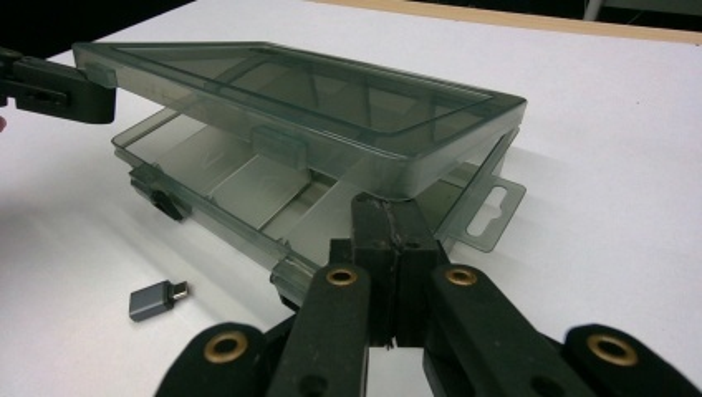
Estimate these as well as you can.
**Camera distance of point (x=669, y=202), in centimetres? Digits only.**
18.4

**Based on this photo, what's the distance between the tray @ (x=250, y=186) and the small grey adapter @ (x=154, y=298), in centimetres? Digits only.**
7.0

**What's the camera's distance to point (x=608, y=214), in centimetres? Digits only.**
18.3

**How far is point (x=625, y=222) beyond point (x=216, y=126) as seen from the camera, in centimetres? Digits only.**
4.8

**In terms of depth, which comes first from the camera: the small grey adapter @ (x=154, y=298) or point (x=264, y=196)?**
small grey adapter @ (x=154, y=298)

